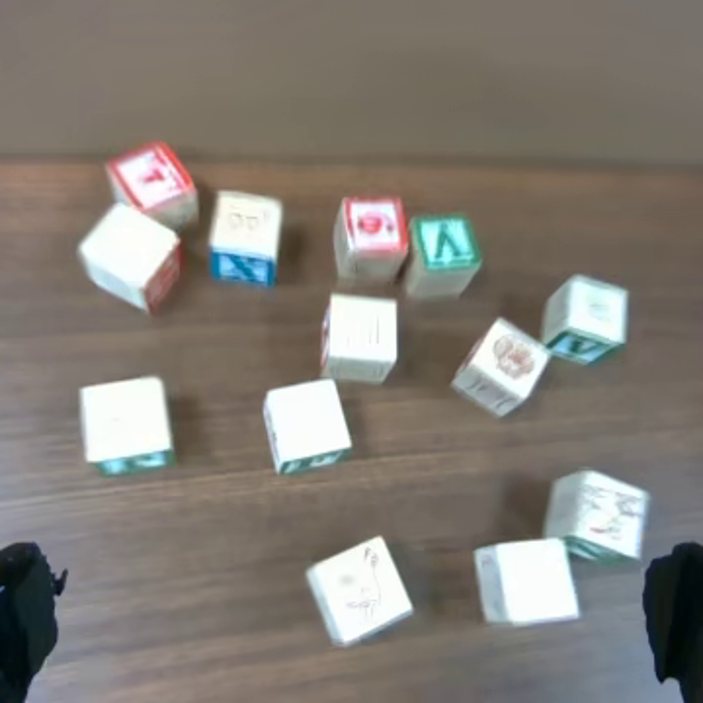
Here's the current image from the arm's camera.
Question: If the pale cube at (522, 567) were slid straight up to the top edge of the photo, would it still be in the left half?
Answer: No

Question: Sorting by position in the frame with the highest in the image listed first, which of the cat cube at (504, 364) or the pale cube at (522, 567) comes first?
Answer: The cat cube

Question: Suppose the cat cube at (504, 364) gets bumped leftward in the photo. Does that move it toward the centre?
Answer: Yes

